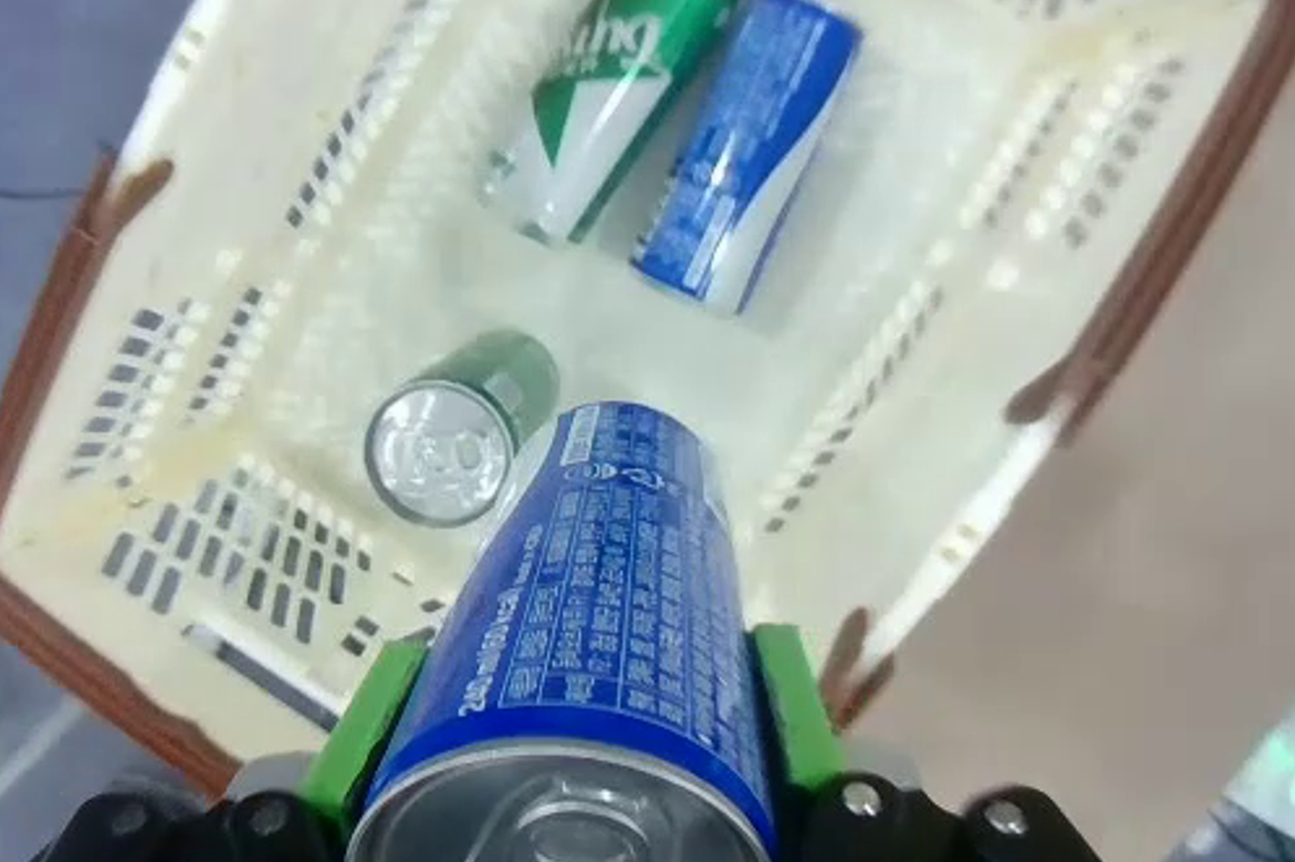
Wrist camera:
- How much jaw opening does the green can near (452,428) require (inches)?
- 1.7in.
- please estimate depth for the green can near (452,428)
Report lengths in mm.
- 307mm.
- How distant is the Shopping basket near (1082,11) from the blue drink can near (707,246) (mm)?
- 175mm.
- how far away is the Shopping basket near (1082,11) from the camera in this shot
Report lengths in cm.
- 28.3cm.
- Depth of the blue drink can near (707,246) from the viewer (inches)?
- 14.0in.
